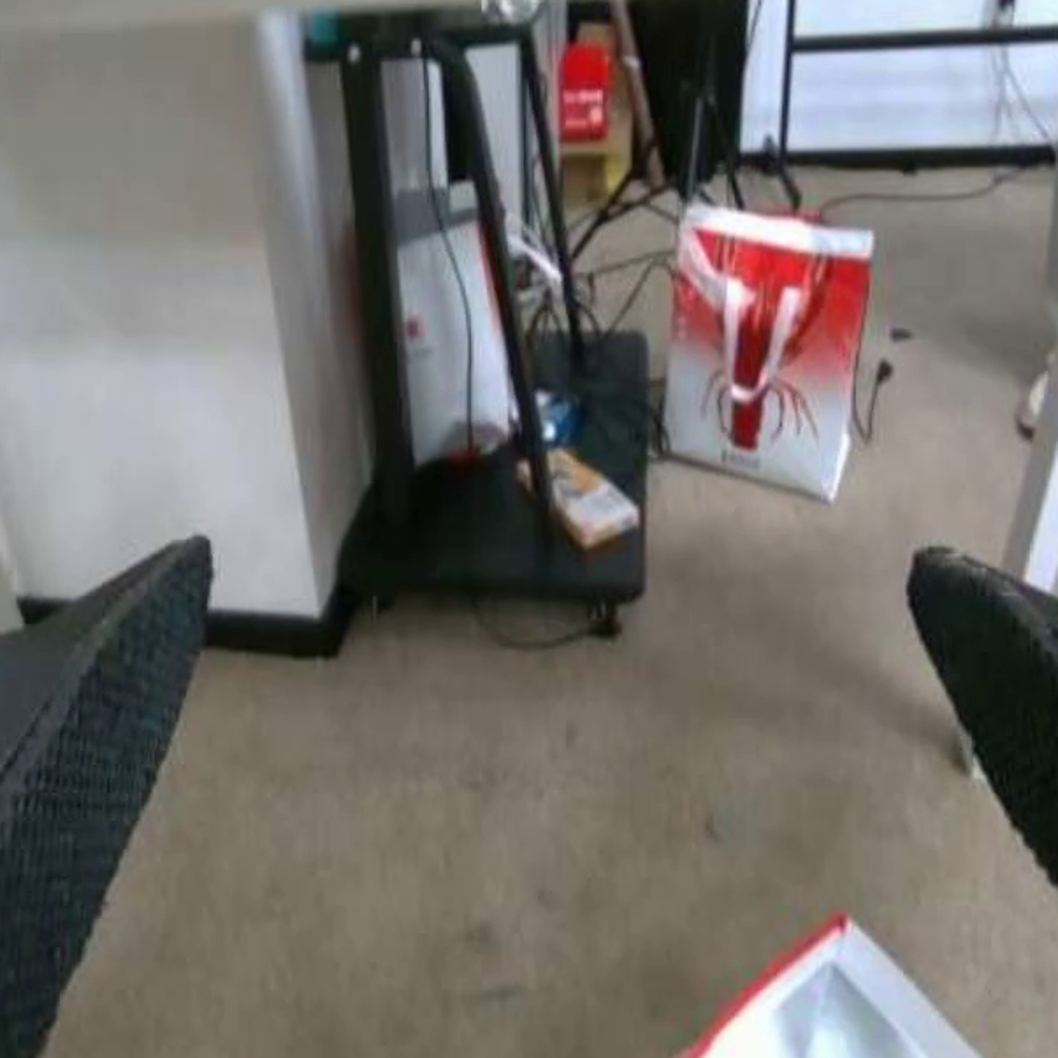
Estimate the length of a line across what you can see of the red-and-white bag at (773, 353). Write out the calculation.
Physical size ≈ 27.9 cm
Endpoints: (669, 340), (856, 364)
Size in pixels = √((856 − 669)² + (364 − 340)²) = 189 px
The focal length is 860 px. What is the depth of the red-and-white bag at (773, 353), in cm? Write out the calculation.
Distance from the camera = focal length × physical size ÷ size in pixels = 860 × 27.9 ÷ 189 = 127.0 cm
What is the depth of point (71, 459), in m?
1.08
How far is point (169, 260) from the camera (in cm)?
95.0
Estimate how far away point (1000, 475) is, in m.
1.36
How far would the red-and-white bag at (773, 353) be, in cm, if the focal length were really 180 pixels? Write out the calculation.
Distance from the camera = focal length × physical size ÷ size in pixels = 180 × 27.9 ÷ 189 = 26.6 cm
